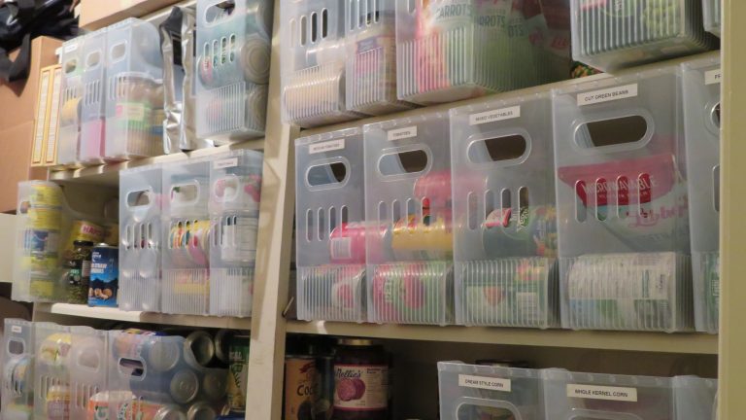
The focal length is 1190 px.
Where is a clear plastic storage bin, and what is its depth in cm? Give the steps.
Pixel: (704, 185)
Edge pixels: (700, 60), (706, 331)
Span in pixels = √((706 − 700)² + (331 − 60)²) = 271 px
Physical span ≈ 26.0 cm
Distance from the camera = focal length × physical span ÷ span in pixels = 1190 × 26.0 ÷ 271 = 114.2 cm
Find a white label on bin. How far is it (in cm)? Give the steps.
Pixel: (602, 393)
Edge pixels: (567, 390), (636, 395)
Span in pixels = √((636 − 567)² + (395 − 390)²) = 69 px
Physical span ≈ 6.9 cm
Distance from the camera = focal length × physical span ÷ span in pixels = 1190 × 6.9 ÷ 69 = 119.0 cm
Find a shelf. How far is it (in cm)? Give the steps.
Pixel: (520, 335)
Edge pixels: (289, 327), (715, 344)
Span in pixels = √((715 − 289)² + (344 − 327)²) = 426 px
Physical span ≈ 45.0 cm
Distance from the camera = focal length × physical span ÷ span in pixels = 1190 × 45.0 ÷ 426 = 125.7 cm
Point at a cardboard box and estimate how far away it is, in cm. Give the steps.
Pixel: (47, 118)
Edge pixels: (42, 165), (53, 65)
Span in pixels = √((53 − 42)² + (165 − 65)²) = 101 px
Physical span ≈ 16.6 cm
Distance from the camera = focal length × physical span ÷ span in pixels = 1190 × 16.6 ÷ 101 = 195.6 cm
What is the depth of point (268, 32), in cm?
157.9
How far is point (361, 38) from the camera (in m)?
1.404
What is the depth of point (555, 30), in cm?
141.3
